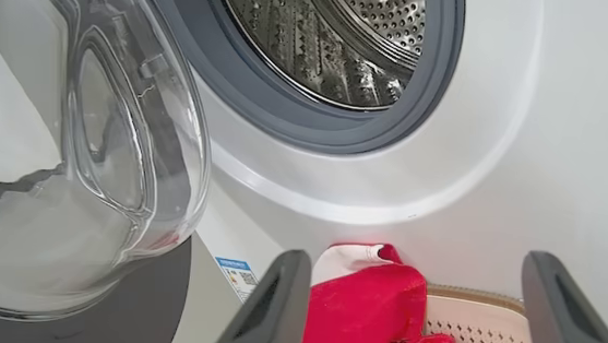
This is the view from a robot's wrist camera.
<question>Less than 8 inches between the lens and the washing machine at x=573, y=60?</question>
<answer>no</answer>
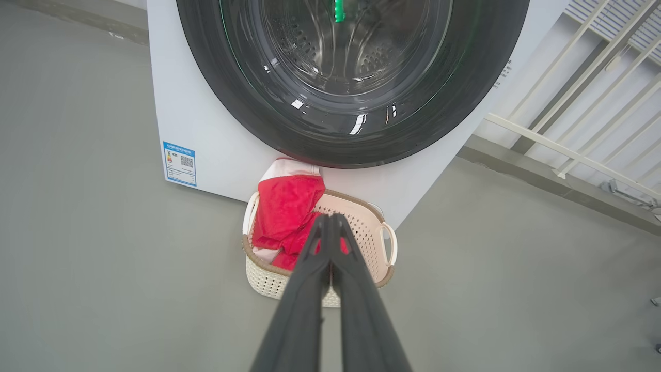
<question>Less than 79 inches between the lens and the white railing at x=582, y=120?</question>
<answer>yes</answer>
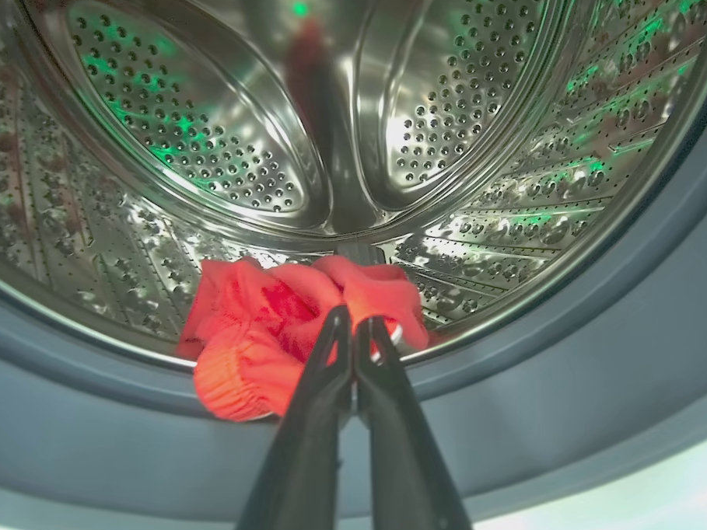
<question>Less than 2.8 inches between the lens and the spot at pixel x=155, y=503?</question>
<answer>no</answer>
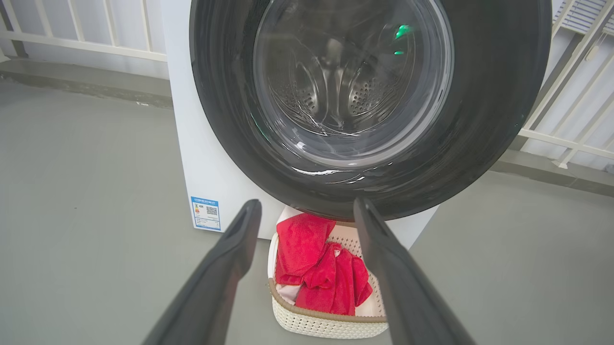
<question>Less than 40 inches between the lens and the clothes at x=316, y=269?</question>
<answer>yes</answer>
